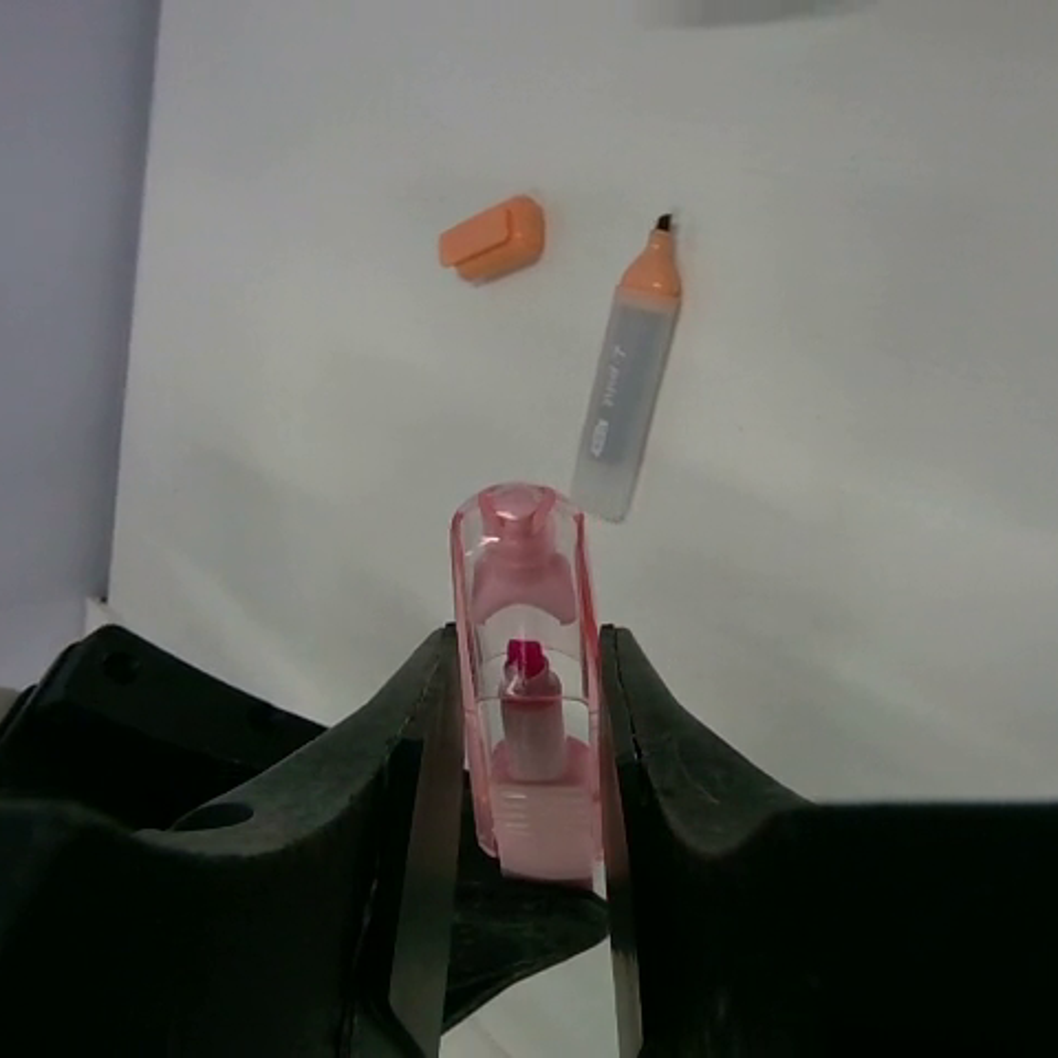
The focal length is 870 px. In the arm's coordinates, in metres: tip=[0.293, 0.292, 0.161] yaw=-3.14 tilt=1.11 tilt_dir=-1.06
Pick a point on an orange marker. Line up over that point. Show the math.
Orange marker: pixel (646, 296)
Spot straight below the gripper: (535, 647)
Error right in the image ≈ -0.071 m, ignoring height (the point only appears right of the landing spot because of the viewpoint)
Error up in the image ≈ 0.100 m
Image right, in the arm's axes = (cos(yaw), sin(yaw)) = (cos(-3.14), sin(-3.14)) = (-1.000, -0.002)
Image up, in the arm's axes = (-sin(yaw), cos(yaw)) = (0.002, -1.000)
Move = error right * image right + error up * image up = -0.071 * (-1.000, -0.002) + 0.100 * (0.002, -1.000) = (0.071, -0.100) m
New position = tip + move = (0.293, 0.292) + (0.071, -0.100) = (0.364, 0.192) m
Distance to move = sqrt(0.071^2 + (-0.100)^2) = 0.123 m
Lined up to begin with (within 0.02 m)? 0.123 >= 0.02, so no
